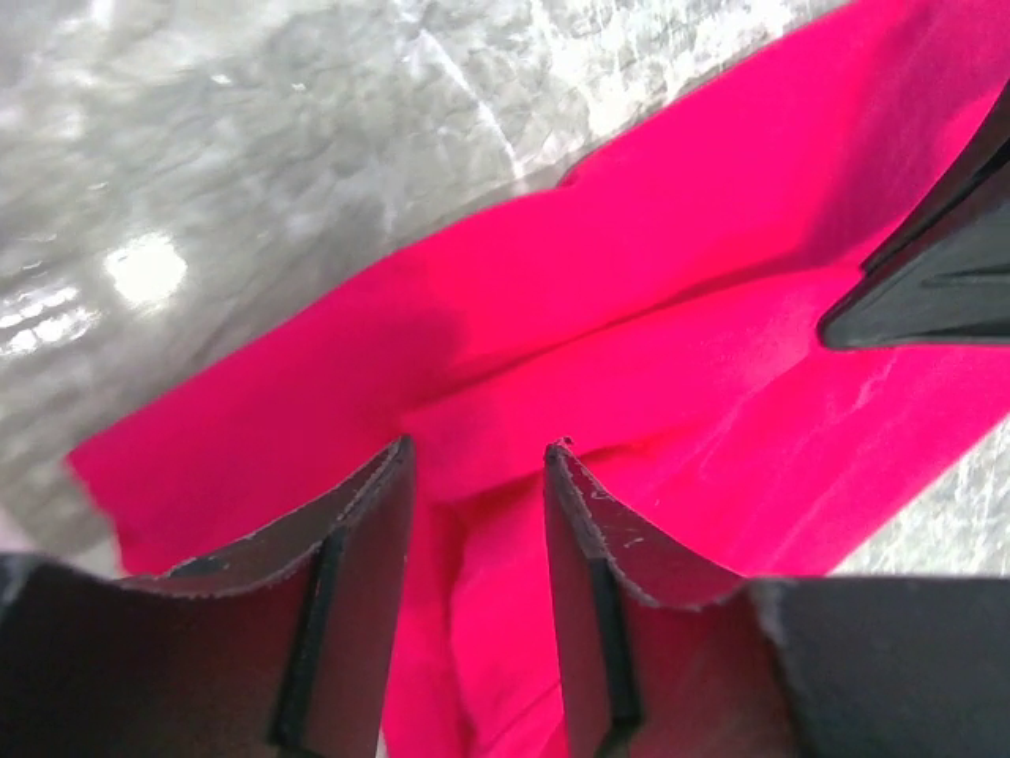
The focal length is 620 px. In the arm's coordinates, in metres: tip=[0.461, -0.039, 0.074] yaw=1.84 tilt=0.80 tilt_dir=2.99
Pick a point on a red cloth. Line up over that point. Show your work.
Red cloth: at (628, 311)
Spot straight below the gripper: (422, 412)
Error right in the picture ≈ 0.077 m
Error up in the picture ≈ 0.031 m
Picture right, in the arm's axes = (cos(yaw), sin(yaw)) = (cos(1.84), sin(1.84)) = (-0.266, 0.964)
Picture up, in the arm's axes = (-sin(yaw), cos(yaw)) = (-0.964, -0.266)
Move = error right × picture right + error up × picture up = 0.077 × (-0.266, 0.964) + 0.031 × (-0.964, -0.266) = (-0.050, 0.066) m
Target = tip + move = (0.461, -0.039) + (-0.050, 0.066) = (0.411, 0.027) m
Distance to move = √((-0.050)² + 0.066²) = 0.083 m
Lined up before moving (within 0.02 m)? 0.083 ≥ 0.02, so no
